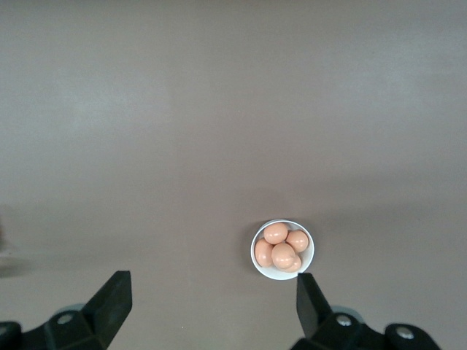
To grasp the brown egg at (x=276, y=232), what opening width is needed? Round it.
Close to 3 centimetres.
